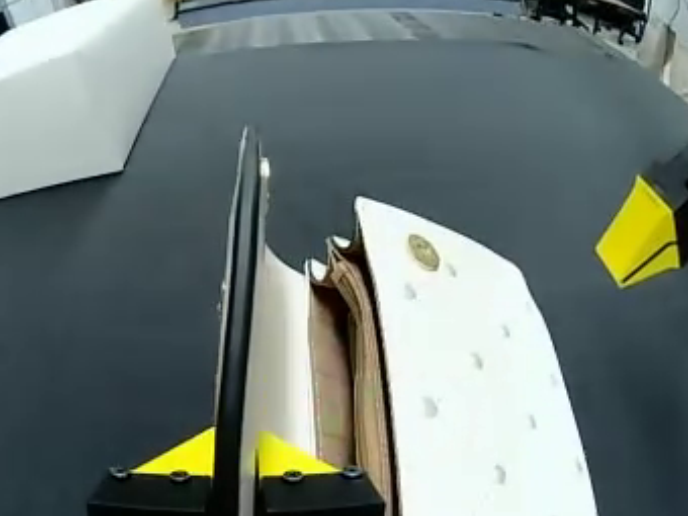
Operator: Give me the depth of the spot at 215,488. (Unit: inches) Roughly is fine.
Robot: 3
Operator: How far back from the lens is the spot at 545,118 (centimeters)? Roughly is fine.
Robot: 50
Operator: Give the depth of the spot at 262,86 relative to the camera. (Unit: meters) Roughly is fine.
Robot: 0.55
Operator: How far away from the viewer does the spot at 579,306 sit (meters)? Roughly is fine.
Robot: 0.30
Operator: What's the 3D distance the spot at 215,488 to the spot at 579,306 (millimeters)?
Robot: 305
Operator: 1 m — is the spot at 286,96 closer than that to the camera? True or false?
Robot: True.
